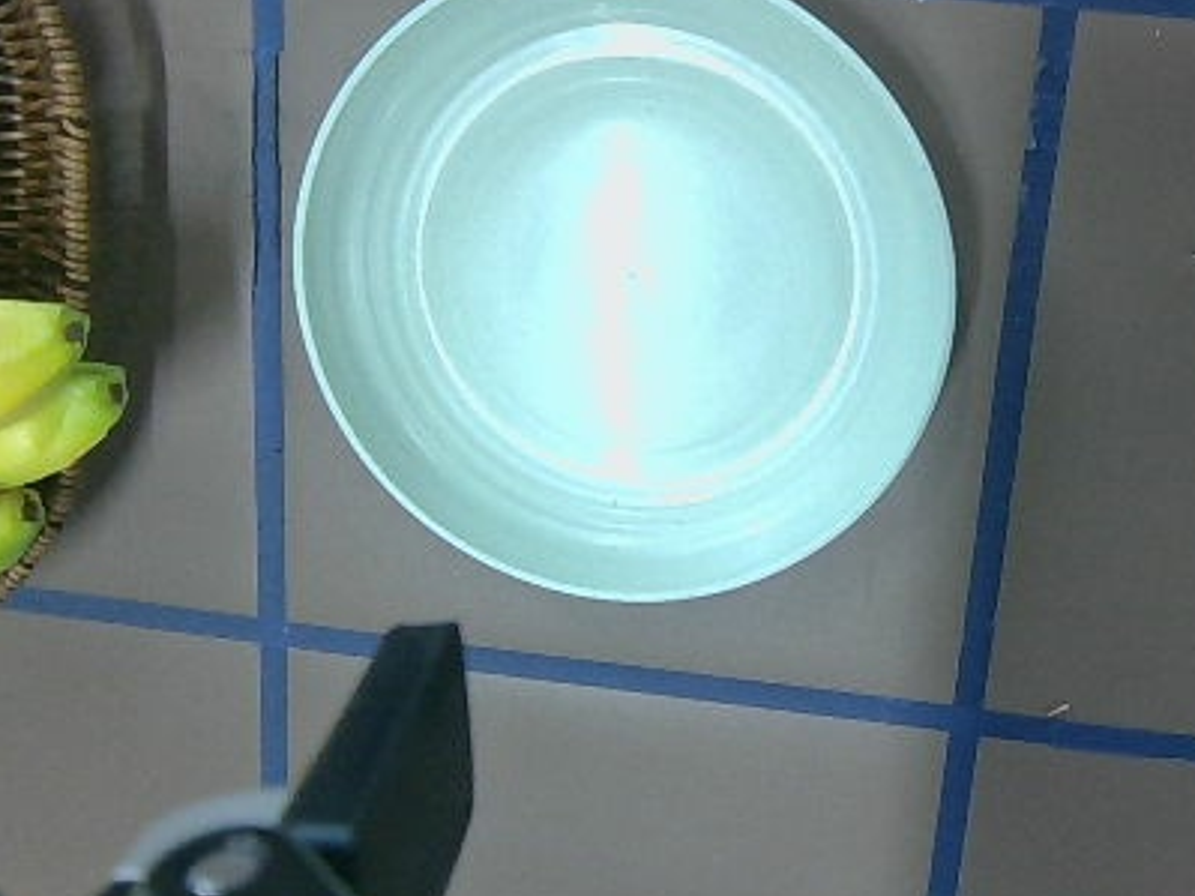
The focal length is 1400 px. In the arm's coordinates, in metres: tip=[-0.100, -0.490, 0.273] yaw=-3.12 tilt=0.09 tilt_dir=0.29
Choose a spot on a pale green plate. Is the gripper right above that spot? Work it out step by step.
Pale green plate: pixel (624, 247)
Spot straight below the gripper: (917, 243)
Offset right in the image ~ -0.089 m
Offset up in the image ~ -0.003 m
Image right, in the arm's axes = (cos(yaw), sin(yaw)) = (cos(-3.12), sin(-3.12)) = (-1.000, -0.022)
Image up, in the arm's axes = (-sin(yaw), cos(yaw)) = (0.022, -1.000)
Move = offset right * image right + offset up * image up = -0.089 * (-1.000, -0.022) + (-0.003) * (0.022, -1.000) = (0.089, 0.005) m
Target = tip + move = (-0.100, -0.490) + (0.089, 0.005) = (-0.011, -0.485) m
Length of the move = sqrt(0.089**2 + 0.005**2) = 0.089 m
Lined up (within 0.02 m)? 0.089 >= 0.02, so no
